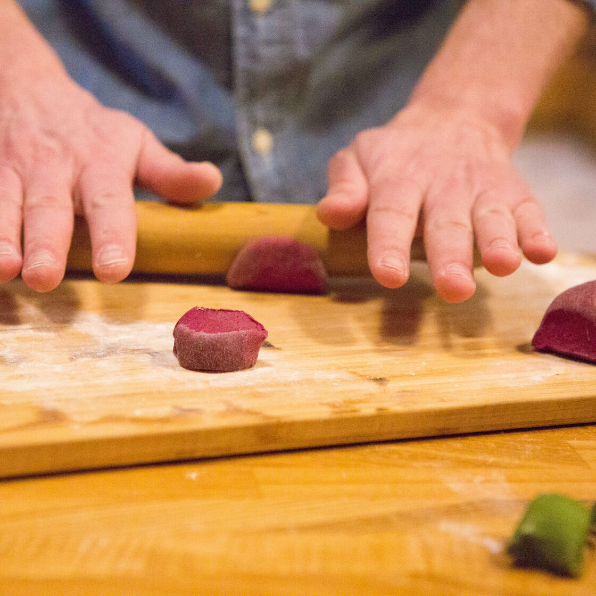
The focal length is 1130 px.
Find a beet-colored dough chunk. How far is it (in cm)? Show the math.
Position in the image: (278, 267)
Edges: (231, 264), (325, 271)
Size in the image = √((325 − 231)² + (271 − 264)²) = 94 px
Real size ≈ 6.4 cm
Depth = focal length × real size ÷ size in the image = 1130 × 6.4 ÷ 94 = 76.9 cm
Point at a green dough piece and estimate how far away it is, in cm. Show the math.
Position in the image: (552, 535)
Edges: (531, 566), (575, 501)
Size in the image = √((575 − 531)² + (566 − 501)²) = 78 px
Real size ≈ 3.6 cm
Depth = focal length × real size ÷ size in the image = 1130 × 3.6 ÷ 78 = 52.2 cm
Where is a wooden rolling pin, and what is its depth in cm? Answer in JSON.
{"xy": [170, 238], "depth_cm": 77.6}
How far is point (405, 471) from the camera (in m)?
0.564
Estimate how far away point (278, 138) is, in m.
0.919
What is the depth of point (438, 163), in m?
0.775
